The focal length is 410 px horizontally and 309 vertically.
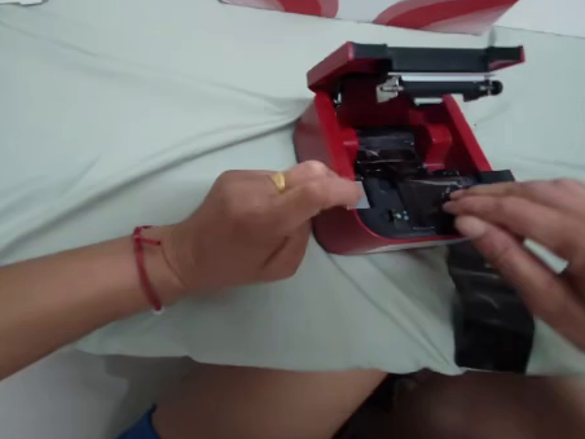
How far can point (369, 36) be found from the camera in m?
0.41

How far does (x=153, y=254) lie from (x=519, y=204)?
206mm

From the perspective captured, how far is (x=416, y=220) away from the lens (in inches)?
10.20

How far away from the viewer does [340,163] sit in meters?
0.27

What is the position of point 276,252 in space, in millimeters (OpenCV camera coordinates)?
(-9, 22, 242)

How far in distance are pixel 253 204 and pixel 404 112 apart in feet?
0.63

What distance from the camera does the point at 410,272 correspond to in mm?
350

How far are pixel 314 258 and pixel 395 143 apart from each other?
0.441ft

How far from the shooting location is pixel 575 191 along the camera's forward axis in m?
0.22

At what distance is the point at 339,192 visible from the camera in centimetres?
20.8

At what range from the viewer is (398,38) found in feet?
1.40

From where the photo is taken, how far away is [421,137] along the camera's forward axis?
32.1 cm

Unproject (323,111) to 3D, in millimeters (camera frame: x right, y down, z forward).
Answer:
(23, -102, 281)

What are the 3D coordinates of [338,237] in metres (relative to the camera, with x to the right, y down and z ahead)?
(0.035, 0.016, 0.334)

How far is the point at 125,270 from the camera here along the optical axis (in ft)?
0.83
